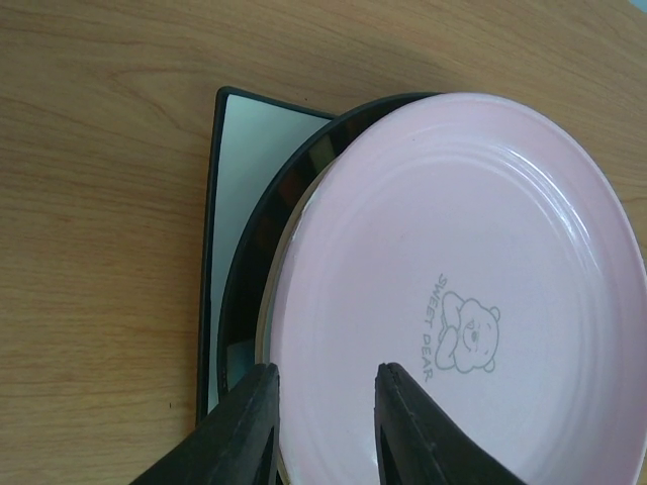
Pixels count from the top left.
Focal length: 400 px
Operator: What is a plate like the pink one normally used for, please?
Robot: Serving or holding food
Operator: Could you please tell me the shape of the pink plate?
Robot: Round
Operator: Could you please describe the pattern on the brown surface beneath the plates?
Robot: Wood grain
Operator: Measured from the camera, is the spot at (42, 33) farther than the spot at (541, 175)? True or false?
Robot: False.
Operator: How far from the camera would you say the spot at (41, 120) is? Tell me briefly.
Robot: 147 millimeters.
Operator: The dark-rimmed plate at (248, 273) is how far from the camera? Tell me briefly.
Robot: It's roughly 136 millimeters from the lens.
